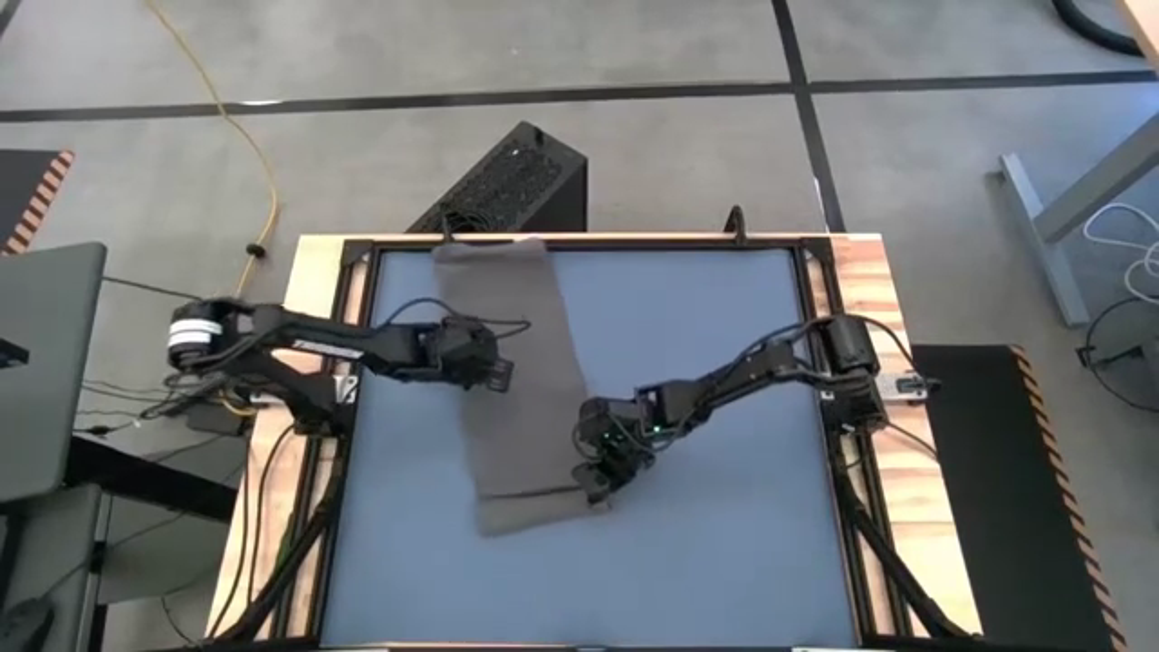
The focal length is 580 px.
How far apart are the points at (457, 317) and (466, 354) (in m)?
0.137
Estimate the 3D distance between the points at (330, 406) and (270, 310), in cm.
25.3
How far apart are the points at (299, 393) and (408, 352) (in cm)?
19.1
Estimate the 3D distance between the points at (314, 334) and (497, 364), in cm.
30.6
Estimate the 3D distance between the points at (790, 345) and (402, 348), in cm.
52.2
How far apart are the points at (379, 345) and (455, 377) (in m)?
0.166
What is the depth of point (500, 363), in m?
0.957
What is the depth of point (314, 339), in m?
0.732
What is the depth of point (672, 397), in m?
0.825
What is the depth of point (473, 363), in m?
0.865
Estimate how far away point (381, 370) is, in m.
0.820
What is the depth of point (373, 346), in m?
0.793
